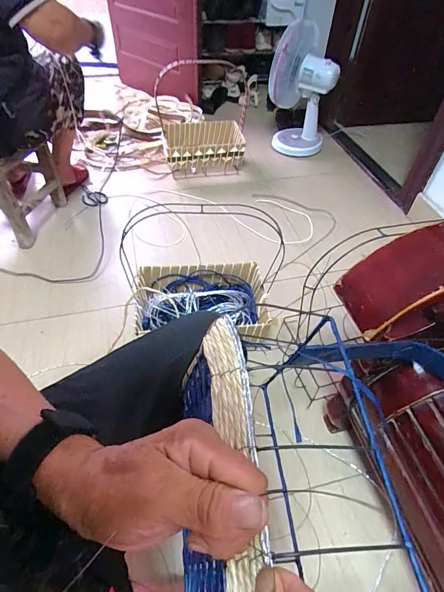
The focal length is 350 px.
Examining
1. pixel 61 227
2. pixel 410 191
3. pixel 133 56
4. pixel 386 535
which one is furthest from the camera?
pixel 133 56

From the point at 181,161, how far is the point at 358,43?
39.74 inches

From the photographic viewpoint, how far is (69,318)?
1.058 m

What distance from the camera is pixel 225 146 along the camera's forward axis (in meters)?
1.477

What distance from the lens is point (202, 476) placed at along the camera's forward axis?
18.8 centimetres

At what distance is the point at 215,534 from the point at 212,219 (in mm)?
1253

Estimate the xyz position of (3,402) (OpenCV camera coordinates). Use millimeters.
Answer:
(-147, 72, 238)

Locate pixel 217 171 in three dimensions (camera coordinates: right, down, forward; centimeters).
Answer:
(-1.9, -55.0, 155.6)

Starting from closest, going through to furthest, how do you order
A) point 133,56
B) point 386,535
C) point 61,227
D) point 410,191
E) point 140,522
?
point 140,522 < point 386,535 < point 61,227 < point 410,191 < point 133,56

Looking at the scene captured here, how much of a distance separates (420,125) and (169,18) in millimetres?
1554

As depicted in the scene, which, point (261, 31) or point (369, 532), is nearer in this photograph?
point (369, 532)

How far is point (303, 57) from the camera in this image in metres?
1.388

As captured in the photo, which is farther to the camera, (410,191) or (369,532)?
(410,191)

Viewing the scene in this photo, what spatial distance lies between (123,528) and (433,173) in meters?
1.571

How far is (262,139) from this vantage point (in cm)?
185.2

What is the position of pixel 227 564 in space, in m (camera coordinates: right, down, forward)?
(0.004, 0.186, 0.245)

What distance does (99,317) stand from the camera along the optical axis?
1.052 m

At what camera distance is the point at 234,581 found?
0.238 m

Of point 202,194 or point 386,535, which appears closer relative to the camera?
point 386,535

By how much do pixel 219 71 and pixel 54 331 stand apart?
76.83 inches

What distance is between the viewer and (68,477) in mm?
204

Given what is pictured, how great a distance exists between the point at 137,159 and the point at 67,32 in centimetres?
70.1

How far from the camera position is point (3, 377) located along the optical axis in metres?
0.258
